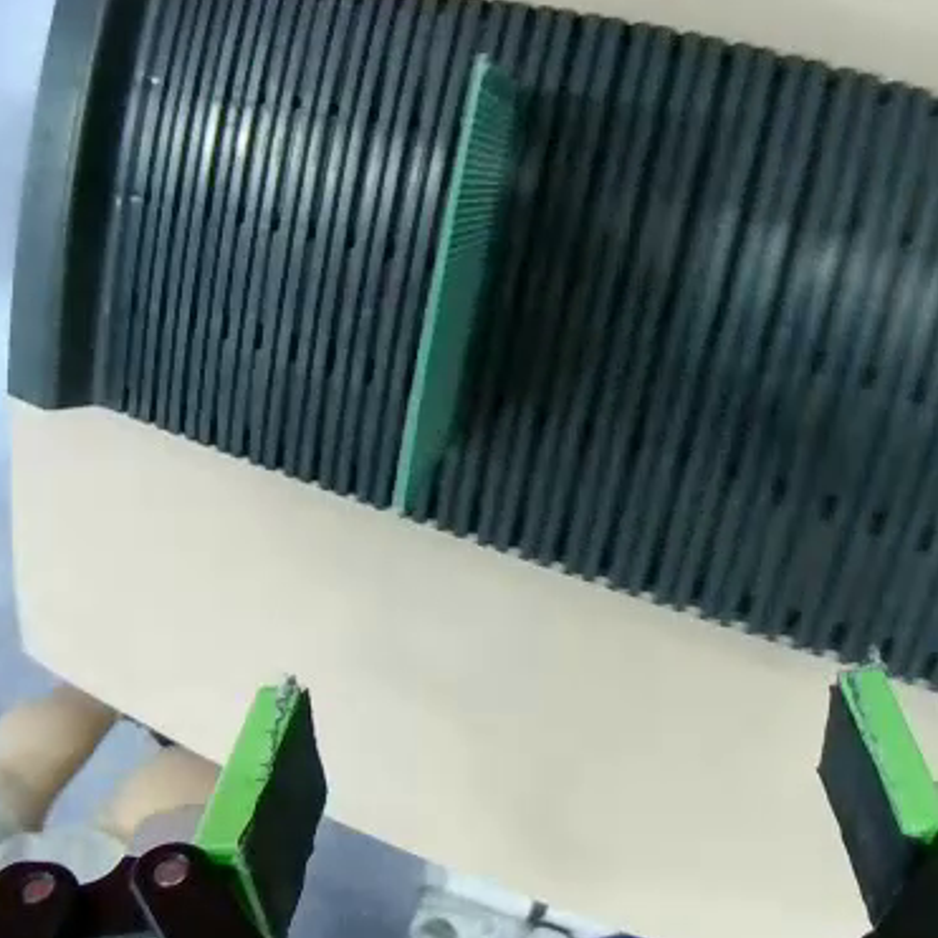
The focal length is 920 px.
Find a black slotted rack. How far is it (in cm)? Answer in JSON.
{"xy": [858, 365], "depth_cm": 26.3}
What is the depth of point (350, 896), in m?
1.498
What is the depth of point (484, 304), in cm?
29.2
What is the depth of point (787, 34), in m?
0.268
